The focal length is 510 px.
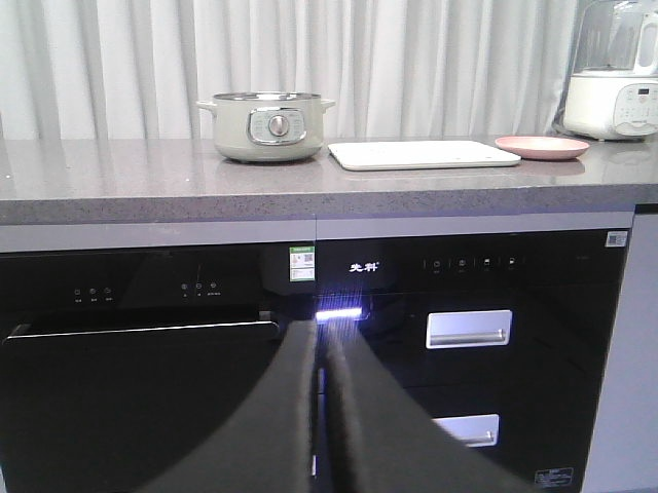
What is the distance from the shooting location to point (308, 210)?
0.862 m

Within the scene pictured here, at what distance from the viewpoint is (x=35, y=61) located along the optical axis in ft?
4.484

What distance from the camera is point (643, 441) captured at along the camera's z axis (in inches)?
43.97

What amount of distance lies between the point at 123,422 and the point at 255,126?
613mm

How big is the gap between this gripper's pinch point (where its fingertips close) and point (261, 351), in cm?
85.3

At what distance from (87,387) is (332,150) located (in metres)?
0.685

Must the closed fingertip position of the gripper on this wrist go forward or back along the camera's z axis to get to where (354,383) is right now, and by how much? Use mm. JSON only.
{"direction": "back", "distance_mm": 34}

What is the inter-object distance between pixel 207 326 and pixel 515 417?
0.660m

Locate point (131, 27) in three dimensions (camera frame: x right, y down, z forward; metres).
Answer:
(-0.490, -0.520, 1.346)

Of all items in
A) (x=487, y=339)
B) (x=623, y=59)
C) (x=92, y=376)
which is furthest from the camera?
(x=623, y=59)

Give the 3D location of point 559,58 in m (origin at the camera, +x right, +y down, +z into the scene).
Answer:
(0.690, -0.478, 1.464)

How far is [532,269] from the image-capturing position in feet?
3.132

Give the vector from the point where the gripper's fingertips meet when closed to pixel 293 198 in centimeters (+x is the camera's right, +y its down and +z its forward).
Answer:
(-4.1, -7.4, 73.2)

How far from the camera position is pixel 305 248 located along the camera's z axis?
894 millimetres

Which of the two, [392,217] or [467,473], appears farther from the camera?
[392,217]

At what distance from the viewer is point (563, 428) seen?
3.547 ft

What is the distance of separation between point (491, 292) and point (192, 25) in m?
1.010

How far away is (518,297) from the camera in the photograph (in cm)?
97.0

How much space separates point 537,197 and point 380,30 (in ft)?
2.362

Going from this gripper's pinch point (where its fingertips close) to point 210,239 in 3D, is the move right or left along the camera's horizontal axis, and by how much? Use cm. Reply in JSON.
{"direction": "left", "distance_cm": 18.3}

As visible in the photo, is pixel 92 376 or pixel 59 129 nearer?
pixel 92 376

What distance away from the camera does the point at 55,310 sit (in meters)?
0.871

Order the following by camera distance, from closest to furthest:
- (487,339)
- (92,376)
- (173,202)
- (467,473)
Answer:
(467,473), (173,202), (92,376), (487,339)

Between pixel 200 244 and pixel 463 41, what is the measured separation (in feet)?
3.262

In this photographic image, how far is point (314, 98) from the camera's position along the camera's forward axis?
1078 millimetres

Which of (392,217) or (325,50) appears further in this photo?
(325,50)

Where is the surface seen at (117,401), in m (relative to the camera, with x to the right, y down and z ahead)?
(-0.364, 0.321, 0.934)
